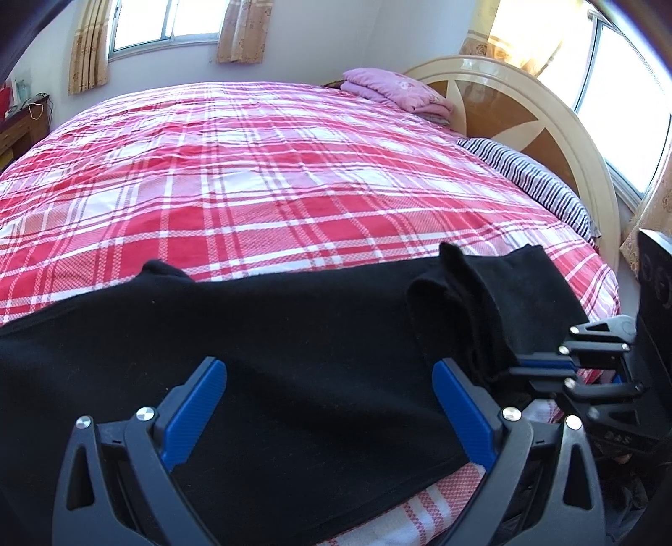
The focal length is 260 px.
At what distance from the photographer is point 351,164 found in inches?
13.00

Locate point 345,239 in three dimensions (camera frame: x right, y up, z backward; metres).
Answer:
(0.014, 0.039, -0.209)

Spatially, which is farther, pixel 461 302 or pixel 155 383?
pixel 461 302

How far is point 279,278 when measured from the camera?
148mm

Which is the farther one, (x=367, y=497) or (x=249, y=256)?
(x=249, y=256)

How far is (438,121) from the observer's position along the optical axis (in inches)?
41.57

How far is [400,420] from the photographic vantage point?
0.395ft

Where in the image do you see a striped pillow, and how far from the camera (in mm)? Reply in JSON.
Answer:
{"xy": [529, 185], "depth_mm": 613}

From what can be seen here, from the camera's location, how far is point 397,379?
0.135 m

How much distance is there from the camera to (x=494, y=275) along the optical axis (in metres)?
0.196

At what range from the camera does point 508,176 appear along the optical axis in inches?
26.32

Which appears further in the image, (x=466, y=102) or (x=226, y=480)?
(x=466, y=102)

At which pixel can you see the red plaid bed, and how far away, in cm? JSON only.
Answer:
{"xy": [252, 189], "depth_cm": 23.8}

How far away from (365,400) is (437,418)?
4.7 centimetres

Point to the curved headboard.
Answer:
(525, 114)

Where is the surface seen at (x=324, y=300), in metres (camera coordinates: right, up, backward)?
(-0.002, -0.008, -0.150)

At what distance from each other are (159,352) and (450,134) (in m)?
1.220

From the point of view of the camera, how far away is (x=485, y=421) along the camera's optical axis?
6.2 centimetres

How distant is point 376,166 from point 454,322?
0.279 meters

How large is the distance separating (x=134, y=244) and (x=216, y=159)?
167 millimetres

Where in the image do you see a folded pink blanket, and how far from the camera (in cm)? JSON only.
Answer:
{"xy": [395, 88], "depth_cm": 93.8}
